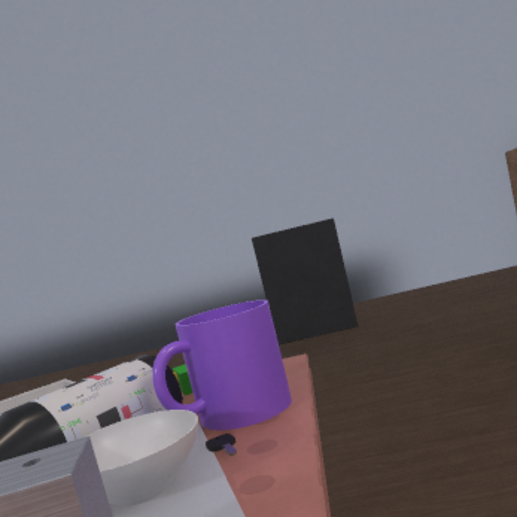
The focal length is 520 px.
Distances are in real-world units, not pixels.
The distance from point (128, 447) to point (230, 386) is 3.5 inches.
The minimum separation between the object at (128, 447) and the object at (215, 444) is 1.0 inches.
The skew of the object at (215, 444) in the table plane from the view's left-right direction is 68°.
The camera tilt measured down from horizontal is 2°.
